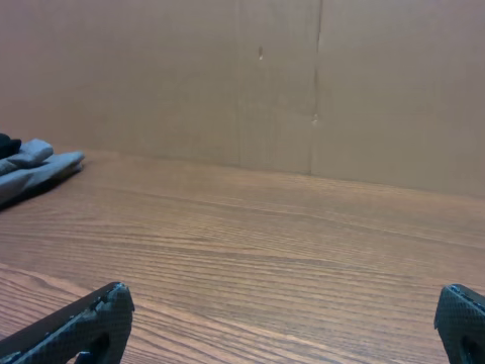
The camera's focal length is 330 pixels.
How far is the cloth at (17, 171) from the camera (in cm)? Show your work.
Real size: about 6.0 cm
Opposite edges: (11, 156), (26, 191)
Size in the image = sqrt((26 - 11)^2 + (191 - 156)^2) = 38 px
Depth = focal length * real size / size in the image = 330 * 6.0 / 38 = 52.1 cm
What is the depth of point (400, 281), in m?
0.38
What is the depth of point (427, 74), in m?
0.52
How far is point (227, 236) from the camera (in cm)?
45.4
